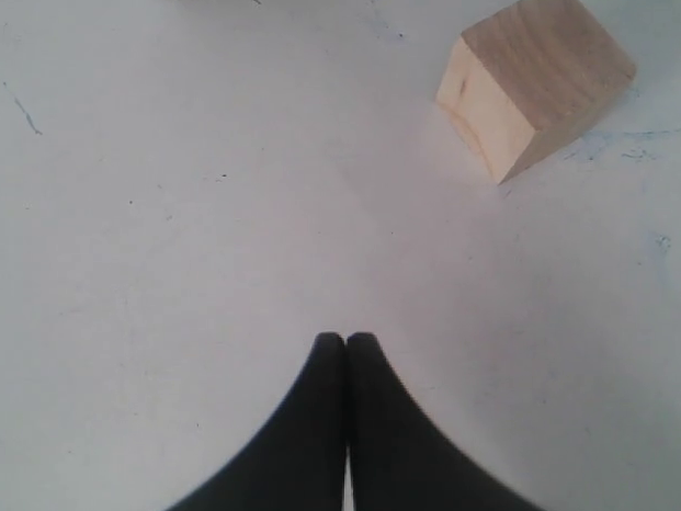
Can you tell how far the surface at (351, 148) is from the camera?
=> 29.7cm.
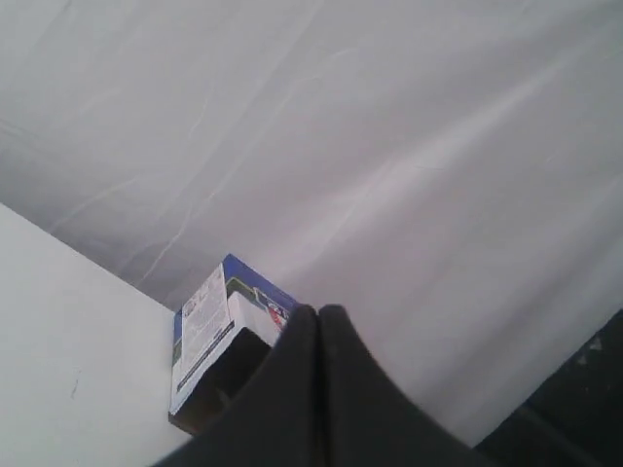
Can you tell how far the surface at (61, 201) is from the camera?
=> 72.1cm.
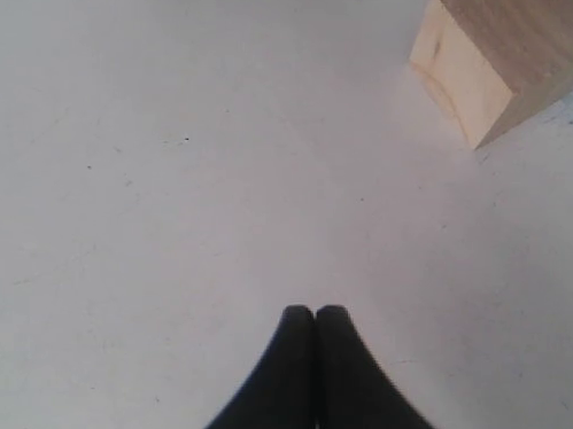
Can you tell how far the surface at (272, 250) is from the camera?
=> 27.7cm.
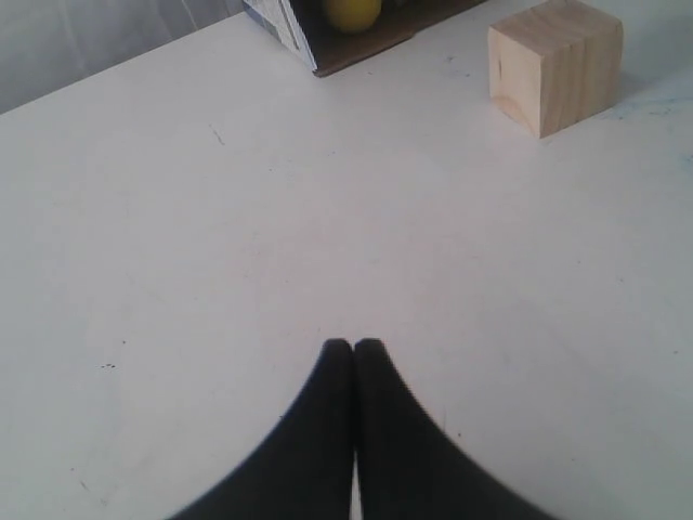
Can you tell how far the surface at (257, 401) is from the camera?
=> 27.0cm.
